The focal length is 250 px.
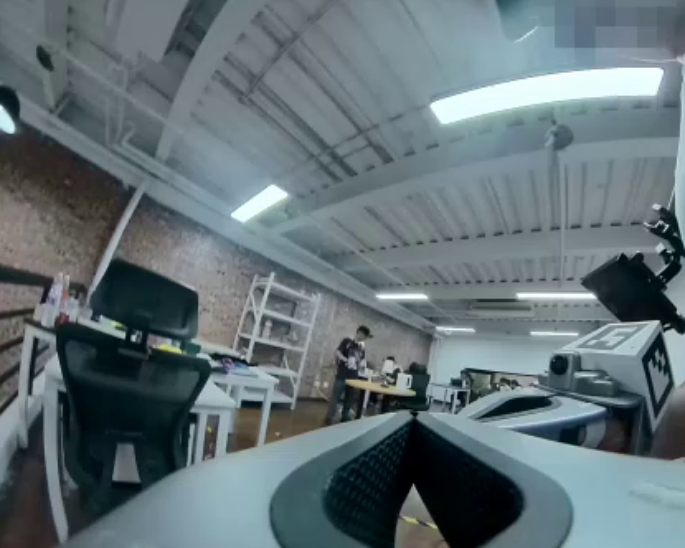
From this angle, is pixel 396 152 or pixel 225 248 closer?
pixel 396 152

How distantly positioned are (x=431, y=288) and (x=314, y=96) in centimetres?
422.6

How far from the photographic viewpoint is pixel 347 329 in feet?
18.624

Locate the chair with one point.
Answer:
(127,410)

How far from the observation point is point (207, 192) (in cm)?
334.4

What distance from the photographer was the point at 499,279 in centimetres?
407.5

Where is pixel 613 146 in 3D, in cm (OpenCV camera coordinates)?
(174.3, -96.3, 97.0)

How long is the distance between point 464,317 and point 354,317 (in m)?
2.548

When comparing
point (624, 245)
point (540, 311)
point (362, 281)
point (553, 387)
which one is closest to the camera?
point (553, 387)

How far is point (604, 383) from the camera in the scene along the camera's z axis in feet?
0.339

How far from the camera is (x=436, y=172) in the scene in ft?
6.561

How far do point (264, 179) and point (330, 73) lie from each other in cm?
189.8

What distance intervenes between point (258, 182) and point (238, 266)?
142.1 centimetres

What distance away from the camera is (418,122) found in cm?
192.0

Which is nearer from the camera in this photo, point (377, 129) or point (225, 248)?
point (377, 129)

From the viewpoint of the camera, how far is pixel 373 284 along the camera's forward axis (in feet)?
18.791

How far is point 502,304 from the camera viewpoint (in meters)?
4.152

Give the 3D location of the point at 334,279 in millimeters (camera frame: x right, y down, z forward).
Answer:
(-177, 119, 5313)
